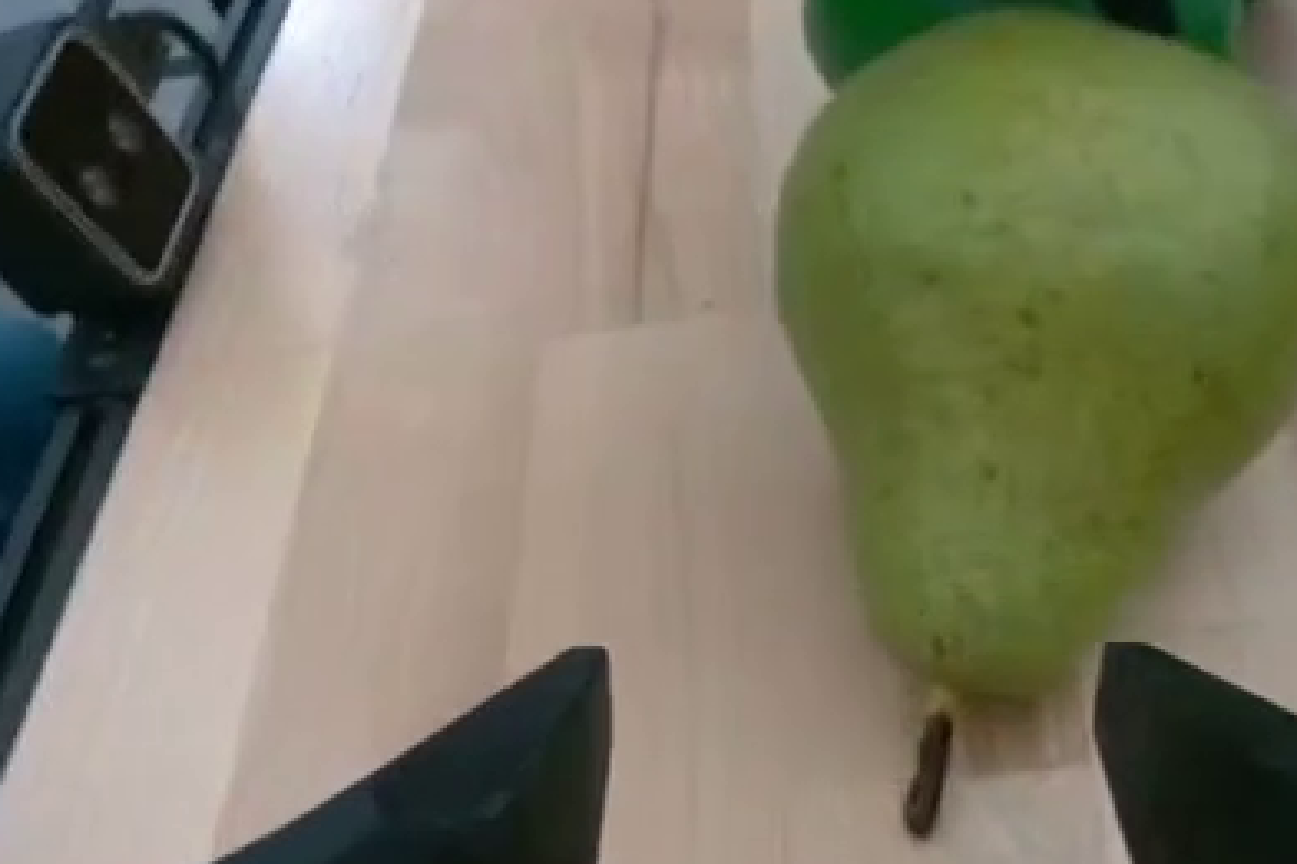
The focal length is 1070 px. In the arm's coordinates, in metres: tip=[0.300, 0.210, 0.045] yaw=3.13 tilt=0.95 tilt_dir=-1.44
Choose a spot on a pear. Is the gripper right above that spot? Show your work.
Pear: at (1057, 220)
Spot straight below the gripper: (894, 839)
Offset right in the picture: about 0.028 m
Offset up in the picture: about 0.056 m
Picture right, in the arm's axes = (cos(yaw), sin(yaw)) = (cos(3.13), sin(3.13)) = (-1.000, 0.012)
Picture up, in the arm's axes = (-sin(yaw), cos(yaw)) = (-0.012, -1.000)
Move = offset right * picture right + offset up * picture up = 0.028 * (-1.000, 0.012) + 0.056 * (-0.012, -1.000) = (-0.029, -0.056) m
Target = tip + move = (0.300, 0.210) + (-0.029, -0.056) = (0.271, 0.154) m
Length of the move = sqrt((-0.029)^2 + (-0.056)^2) = 0.063 m
Lined up (within 0.02 m)? 0.063 >= 0.02, so no
